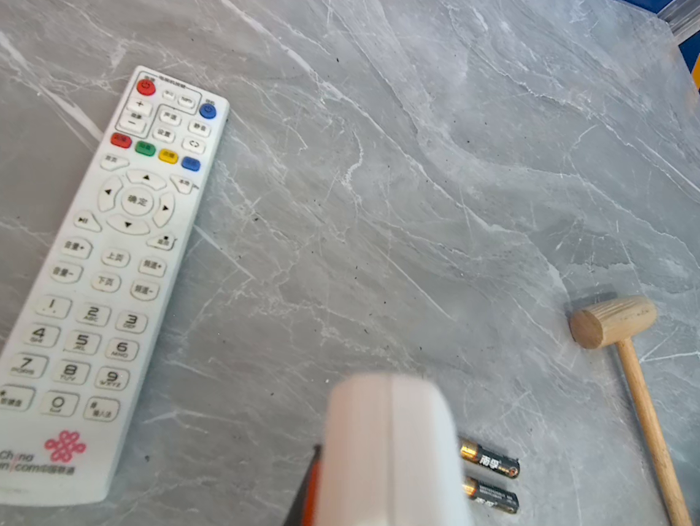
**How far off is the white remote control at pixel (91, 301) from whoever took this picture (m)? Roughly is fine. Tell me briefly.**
The distance from the camera to the white remote control at pixel (91, 301) is 0.18 meters.

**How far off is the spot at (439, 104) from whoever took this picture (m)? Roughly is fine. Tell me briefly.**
The distance from the camera to the spot at (439, 104) is 0.32 meters.

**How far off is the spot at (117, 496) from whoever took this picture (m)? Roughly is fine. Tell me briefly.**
The distance from the camera to the spot at (117, 496) is 0.18 meters.

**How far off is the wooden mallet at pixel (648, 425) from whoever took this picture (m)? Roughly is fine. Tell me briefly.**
The distance from the camera to the wooden mallet at pixel (648, 425) is 0.29 meters.

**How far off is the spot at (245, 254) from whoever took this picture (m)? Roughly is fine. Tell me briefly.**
The distance from the camera to the spot at (245, 254) is 0.23 meters.

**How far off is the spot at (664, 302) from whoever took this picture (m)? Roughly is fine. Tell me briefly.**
The distance from the camera to the spot at (664, 302) is 0.36 meters.

